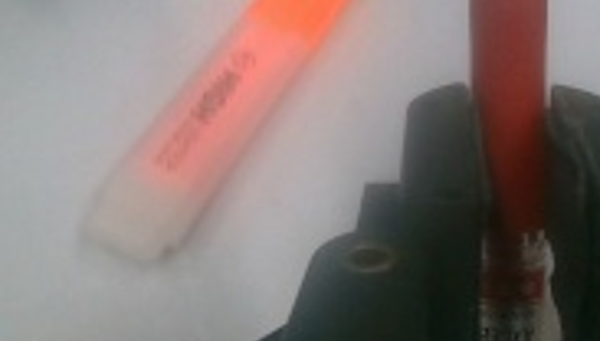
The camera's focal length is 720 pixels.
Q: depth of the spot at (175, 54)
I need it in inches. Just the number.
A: 9.4
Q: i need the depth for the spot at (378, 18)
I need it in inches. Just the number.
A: 9.8
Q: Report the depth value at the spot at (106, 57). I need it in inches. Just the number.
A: 9.4
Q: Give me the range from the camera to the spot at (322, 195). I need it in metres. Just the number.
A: 0.214
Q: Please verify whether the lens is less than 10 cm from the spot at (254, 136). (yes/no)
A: no
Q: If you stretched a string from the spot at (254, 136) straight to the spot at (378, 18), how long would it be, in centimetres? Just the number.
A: 6.4
